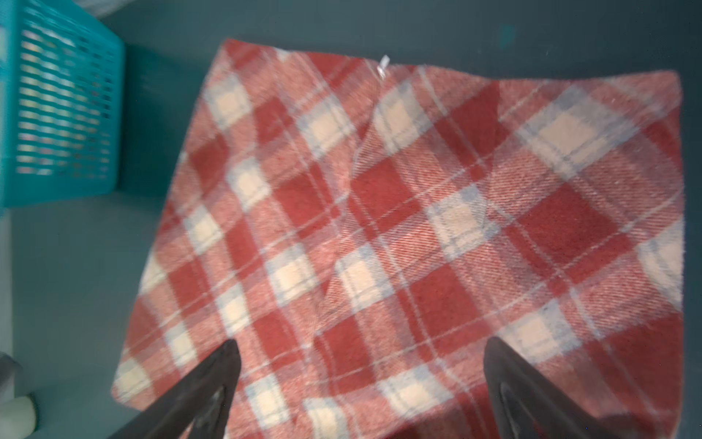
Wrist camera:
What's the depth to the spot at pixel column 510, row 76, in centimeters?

I'd estimate 18.2 centimeters.

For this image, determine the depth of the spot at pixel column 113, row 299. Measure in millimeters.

The spot at pixel column 113, row 299 sits about 352 millimeters away.

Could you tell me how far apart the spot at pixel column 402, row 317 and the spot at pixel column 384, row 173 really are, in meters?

About 0.111 meters, straight-line.

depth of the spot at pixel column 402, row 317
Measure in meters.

Depth: 0.200 meters.

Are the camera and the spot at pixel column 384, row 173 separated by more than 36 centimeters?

no

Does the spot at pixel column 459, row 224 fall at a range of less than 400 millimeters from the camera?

yes

